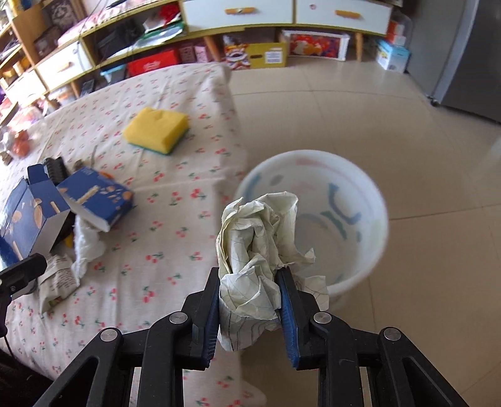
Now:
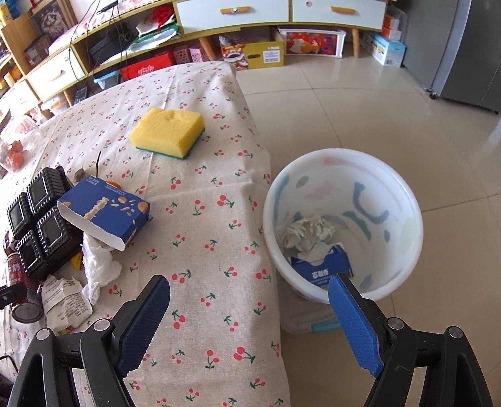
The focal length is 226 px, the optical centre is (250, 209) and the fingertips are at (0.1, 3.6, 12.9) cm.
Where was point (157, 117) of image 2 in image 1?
[148, 116]
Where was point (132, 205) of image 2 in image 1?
[118, 193]
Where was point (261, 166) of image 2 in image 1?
[237, 164]
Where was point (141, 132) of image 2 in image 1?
[133, 130]
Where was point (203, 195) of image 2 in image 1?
[180, 187]
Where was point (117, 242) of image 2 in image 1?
[103, 225]
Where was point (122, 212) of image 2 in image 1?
[109, 199]
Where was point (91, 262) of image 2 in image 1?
[80, 241]
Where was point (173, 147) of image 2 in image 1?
[158, 144]
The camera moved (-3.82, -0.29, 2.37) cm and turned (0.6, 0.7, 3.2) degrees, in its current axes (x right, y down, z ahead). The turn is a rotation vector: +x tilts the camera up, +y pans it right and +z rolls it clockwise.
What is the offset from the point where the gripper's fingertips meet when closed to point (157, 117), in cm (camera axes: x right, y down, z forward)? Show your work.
Match in image 1: (148, 116)
Lens distortion: too large to triangulate
Depth by eye ~ 26.2 cm
Right of the camera ~ -12.3 cm
Down from the camera ~ -12.1 cm
Offset = (right, down, depth) - fingertips = (-12.3, -12.1, 26.2) - (0.1, 3.6, 12.9) = (-12.4, -15.7, 13.3) cm
Would the fingertips close on that exact spot? no
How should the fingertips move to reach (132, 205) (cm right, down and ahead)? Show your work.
Match in image 1: (118, 193)
Lens distortion: too large to triangulate
Depth by eye ~ 20.5 cm
Right of the camera ~ -11.9 cm
Down from the camera ~ -0.4 cm
Offset = (right, down, depth) - fingertips = (-11.9, -0.4, 20.5) - (0.1, 3.6, 12.9) = (-12.0, -4.0, 7.6) cm
Would the fingertips close on that exact spot? no
